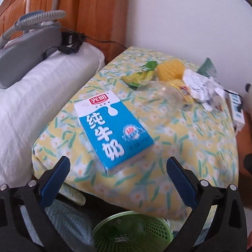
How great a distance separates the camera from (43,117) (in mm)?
179

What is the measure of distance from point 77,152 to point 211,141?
240mm

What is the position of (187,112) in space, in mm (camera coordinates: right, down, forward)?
(131, -29, 228)

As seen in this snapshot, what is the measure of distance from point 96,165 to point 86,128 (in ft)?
0.18

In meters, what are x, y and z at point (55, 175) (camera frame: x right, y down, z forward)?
(-0.053, 0.037, 0.073)

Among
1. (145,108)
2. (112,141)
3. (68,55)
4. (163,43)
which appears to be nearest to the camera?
(112,141)

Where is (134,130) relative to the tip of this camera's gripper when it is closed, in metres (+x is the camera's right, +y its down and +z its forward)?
(0.019, -0.030, 0.009)

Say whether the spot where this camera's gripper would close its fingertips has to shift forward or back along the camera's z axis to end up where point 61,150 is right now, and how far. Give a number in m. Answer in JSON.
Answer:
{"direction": "forward", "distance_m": 0.025}

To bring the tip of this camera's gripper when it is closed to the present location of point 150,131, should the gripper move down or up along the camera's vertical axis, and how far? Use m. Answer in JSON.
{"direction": "up", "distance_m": 0.026}

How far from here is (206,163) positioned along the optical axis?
165 mm

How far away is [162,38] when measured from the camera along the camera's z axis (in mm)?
384

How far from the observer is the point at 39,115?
173 millimetres

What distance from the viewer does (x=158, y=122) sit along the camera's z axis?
0.20 m

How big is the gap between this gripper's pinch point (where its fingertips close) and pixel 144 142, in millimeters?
34

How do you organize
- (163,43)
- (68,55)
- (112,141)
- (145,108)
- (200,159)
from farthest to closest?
(163,43), (68,55), (145,108), (200,159), (112,141)

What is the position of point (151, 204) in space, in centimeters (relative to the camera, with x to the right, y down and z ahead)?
(3.4, 10.3, 12.9)

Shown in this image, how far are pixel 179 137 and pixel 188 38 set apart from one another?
441mm

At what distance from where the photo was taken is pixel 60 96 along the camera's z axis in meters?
0.21

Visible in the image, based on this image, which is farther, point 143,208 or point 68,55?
point 68,55

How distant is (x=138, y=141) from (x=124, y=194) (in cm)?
7.2

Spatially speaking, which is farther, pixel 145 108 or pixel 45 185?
pixel 145 108

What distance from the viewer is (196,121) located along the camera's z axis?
0.21m

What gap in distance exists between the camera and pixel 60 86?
21.0 cm

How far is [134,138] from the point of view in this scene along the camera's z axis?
0.436 feet

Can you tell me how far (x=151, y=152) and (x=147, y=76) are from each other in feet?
0.57

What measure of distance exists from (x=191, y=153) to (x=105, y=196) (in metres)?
0.15

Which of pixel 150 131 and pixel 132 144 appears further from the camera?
pixel 150 131
